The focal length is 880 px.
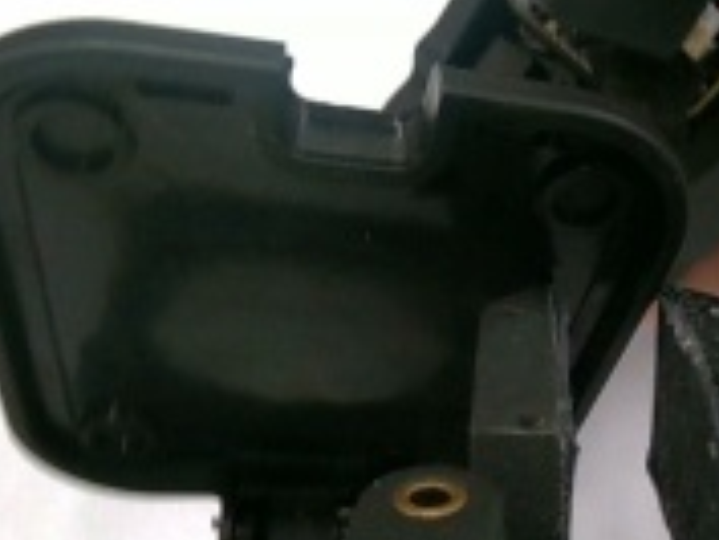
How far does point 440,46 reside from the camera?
0.579 ft

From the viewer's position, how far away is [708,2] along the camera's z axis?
12.9 centimetres

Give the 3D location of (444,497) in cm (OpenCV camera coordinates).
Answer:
(0.7, 1.9, 7.4)

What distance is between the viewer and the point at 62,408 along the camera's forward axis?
134 millimetres

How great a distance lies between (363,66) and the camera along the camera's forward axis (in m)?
0.30

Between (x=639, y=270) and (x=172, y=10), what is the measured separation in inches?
8.85

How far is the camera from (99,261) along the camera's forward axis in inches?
4.54

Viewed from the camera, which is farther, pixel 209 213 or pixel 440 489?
pixel 209 213

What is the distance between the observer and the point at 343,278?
0.393 ft

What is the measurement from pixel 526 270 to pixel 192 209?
0.144 ft

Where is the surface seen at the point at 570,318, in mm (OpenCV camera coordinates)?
(31, 7, 128)

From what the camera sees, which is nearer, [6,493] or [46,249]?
[46,249]

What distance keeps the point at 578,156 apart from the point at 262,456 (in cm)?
6.6

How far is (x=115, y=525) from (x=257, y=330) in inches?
4.40

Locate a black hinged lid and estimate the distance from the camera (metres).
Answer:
[270, 306], 0.123 metres

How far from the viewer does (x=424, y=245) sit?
0.12 metres

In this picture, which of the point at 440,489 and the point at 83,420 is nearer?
the point at 440,489

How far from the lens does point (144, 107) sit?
100 mm
